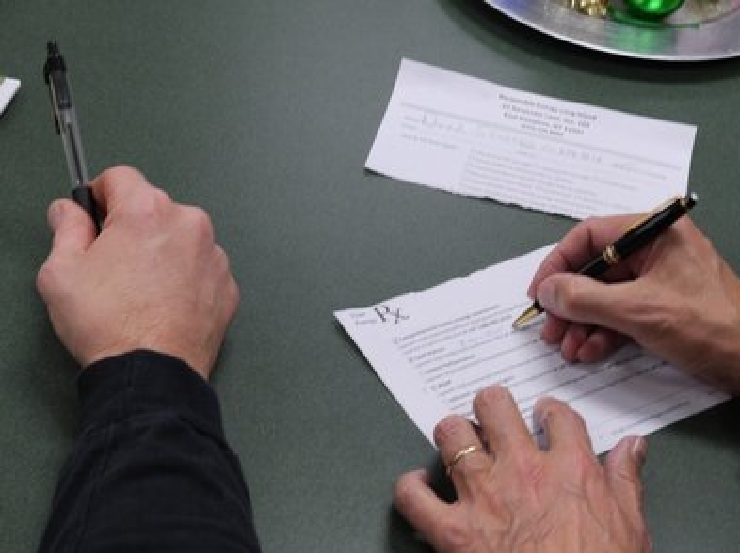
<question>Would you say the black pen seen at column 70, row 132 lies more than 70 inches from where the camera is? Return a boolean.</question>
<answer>false</answer>
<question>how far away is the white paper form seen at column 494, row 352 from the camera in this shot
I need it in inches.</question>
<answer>34.4</answer>
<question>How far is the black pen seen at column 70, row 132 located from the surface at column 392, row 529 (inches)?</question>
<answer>11.5</answer>
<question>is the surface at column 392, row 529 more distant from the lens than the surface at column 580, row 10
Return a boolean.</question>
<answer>false</answer>
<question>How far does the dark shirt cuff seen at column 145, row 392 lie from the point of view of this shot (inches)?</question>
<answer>30.9</answer>
